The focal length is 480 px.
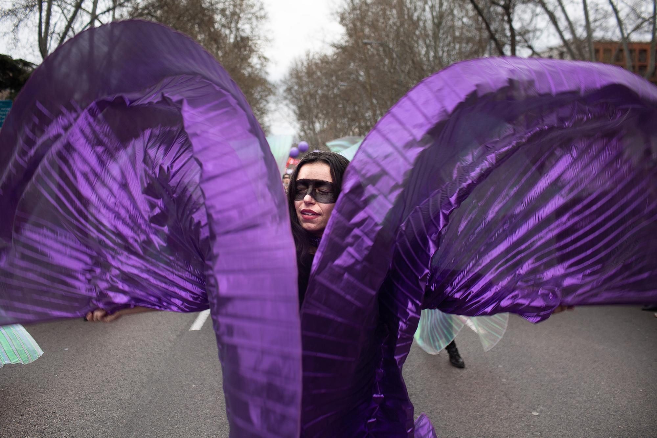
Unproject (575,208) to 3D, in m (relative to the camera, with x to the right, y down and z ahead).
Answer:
(0.98, -0.04, 1.92)

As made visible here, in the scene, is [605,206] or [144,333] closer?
[605,206]

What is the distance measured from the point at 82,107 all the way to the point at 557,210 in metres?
1.79

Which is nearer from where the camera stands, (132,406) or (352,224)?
(352,224)

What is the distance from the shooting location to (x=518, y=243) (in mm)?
1878

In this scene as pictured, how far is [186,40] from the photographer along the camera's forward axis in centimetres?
136

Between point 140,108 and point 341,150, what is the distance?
523 centimetres

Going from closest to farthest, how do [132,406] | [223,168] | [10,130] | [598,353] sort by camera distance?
[223,168] < [10,130] < [132,406] < [598,353]

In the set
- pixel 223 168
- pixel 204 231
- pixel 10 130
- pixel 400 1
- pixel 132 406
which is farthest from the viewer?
pixel 400 1

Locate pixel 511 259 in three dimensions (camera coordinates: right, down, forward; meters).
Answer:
(0.71, 0.16, 1.87)

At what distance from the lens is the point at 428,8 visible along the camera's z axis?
696 inches

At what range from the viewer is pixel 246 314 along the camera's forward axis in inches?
44.1

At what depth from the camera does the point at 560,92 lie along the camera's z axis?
1.42 m

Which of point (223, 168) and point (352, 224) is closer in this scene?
point (223, 168)

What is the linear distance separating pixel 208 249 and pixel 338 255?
1.21 feet

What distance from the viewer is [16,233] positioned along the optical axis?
184cm

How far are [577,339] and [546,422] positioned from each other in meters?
2.03

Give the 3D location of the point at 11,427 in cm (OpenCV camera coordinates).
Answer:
(-193, 127, 294)

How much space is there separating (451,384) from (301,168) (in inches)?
97.0

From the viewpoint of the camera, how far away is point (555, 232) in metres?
1.91

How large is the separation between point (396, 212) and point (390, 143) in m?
0.20

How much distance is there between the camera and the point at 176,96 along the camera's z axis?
1327 mm

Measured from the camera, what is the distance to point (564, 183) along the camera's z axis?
1.90 meters
